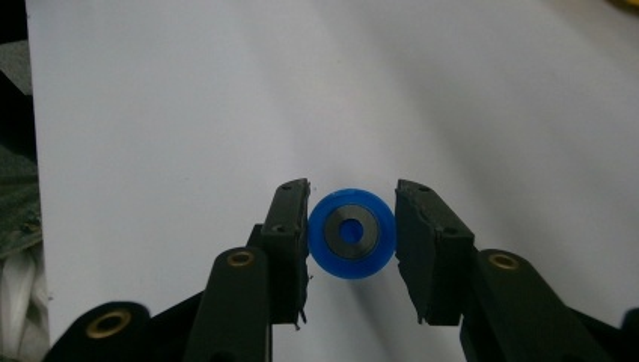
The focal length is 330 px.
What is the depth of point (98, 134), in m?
0.178
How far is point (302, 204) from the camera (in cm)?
8.8
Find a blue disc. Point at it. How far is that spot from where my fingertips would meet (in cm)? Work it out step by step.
Where the fingertips would meet: at (344, 199), depth ≈ 11.2 cm
Blue disc: at (351, 220), depth ≈ 8.9 cm
Forward = object depth − fingertip depth = 8.9 − 11.2 = -2.3 cm
Right of the fingertips ≈ 0.0 cm
Down from the fingertips ≈ 0.4 cm
Straight-line distance = √(forward² + right² + down²) = √((-2.3)² + 0.0² + 0.4²) = 2.3 cm
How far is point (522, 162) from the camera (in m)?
0.141
